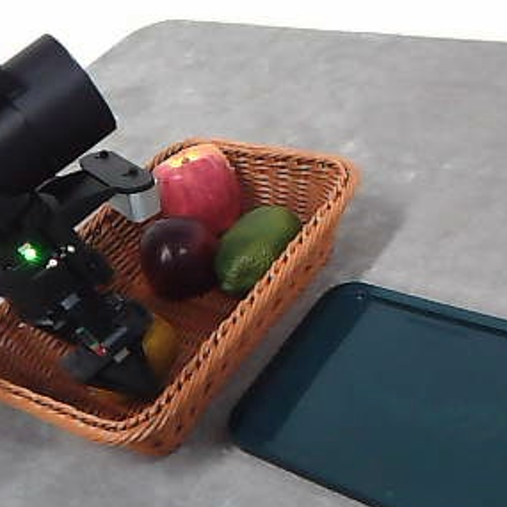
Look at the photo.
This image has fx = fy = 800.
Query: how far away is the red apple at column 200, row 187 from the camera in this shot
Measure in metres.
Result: 0.62 metres
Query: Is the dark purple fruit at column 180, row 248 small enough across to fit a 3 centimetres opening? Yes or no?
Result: no
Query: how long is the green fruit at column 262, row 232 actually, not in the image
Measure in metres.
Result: 0.07 metres
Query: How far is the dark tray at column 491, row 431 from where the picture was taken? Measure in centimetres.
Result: 49 centimetres
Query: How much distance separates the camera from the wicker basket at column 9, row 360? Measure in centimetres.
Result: 58 centimetres
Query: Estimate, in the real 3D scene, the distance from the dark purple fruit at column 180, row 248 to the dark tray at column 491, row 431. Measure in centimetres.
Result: 26 centimetres
